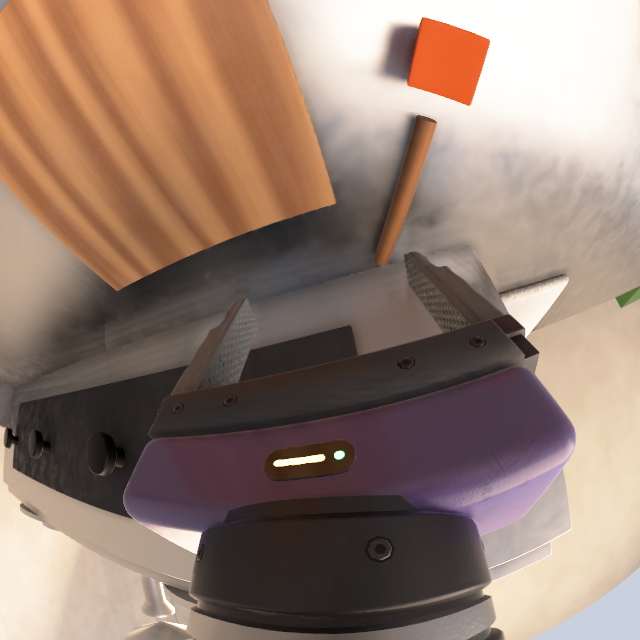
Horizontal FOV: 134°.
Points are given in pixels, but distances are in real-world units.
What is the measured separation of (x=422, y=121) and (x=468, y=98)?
0.055m

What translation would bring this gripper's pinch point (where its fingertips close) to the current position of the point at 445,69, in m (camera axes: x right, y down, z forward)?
(0.083, -0.156, -0.065)

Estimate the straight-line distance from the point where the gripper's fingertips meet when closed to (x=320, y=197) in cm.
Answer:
11.1

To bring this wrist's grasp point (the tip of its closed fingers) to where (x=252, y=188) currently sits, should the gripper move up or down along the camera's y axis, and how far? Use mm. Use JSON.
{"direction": "up", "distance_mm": 98}

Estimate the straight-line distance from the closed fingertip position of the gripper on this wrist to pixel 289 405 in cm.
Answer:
12.6

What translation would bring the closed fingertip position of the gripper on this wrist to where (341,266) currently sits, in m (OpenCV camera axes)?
(0.024, -0.052, 0.176)

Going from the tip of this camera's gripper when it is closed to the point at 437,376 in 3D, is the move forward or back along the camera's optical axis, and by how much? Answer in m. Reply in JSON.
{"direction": "back", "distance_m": 0.125}

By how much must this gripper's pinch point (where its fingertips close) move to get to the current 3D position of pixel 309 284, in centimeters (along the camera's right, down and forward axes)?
(-2.0, -3.0, 19.9)

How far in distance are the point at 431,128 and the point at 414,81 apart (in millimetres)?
58

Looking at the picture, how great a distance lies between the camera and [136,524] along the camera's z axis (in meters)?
0.263

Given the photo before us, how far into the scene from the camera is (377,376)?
0.066 meters

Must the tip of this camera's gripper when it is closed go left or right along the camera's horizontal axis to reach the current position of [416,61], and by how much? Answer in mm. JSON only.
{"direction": "right", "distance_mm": 62}

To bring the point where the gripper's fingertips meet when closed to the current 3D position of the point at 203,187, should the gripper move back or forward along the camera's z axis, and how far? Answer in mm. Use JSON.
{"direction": "forward", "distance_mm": 24}

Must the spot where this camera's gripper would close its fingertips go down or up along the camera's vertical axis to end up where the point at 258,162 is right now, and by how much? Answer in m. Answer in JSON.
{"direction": "up", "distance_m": 0.112}

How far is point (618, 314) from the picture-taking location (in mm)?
1435

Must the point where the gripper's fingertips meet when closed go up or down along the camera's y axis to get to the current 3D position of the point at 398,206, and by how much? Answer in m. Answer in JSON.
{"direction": "up", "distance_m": 0.100}

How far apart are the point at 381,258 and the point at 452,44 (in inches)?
10.01

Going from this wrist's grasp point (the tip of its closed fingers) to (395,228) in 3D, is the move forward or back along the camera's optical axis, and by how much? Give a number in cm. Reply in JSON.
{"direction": "forward", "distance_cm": 10.3}

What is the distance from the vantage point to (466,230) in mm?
323

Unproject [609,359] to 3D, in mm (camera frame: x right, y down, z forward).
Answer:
(2393, 327, 1331)
